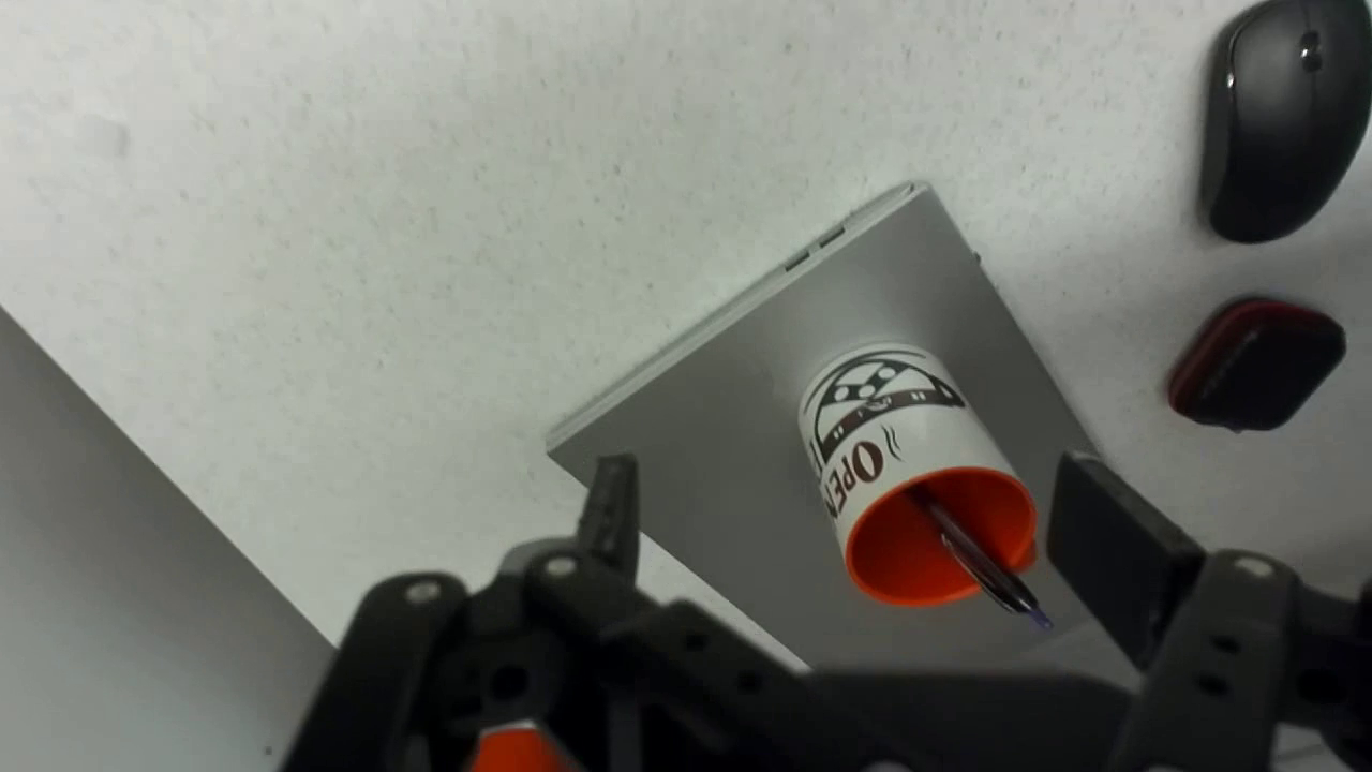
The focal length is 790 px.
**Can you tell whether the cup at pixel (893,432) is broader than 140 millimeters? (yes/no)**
no

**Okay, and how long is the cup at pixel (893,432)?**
123 millimeters

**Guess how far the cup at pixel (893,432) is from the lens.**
335 millimeters

